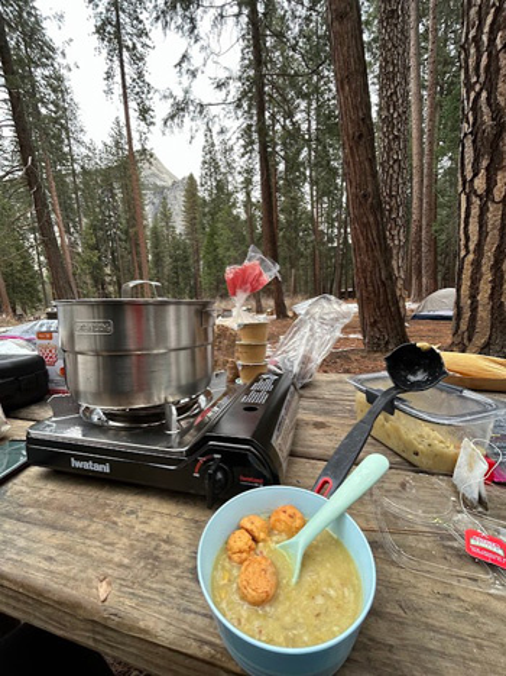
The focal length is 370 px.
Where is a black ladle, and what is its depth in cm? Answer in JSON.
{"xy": [404, 379], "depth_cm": 46.0}
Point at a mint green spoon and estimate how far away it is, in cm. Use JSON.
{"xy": [334, 508], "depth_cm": 28.7}
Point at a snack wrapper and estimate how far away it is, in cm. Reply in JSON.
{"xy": [249, 277], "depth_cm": 65.2}
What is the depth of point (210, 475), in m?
0.360
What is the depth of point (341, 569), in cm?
28.1
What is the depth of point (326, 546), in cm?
29.8
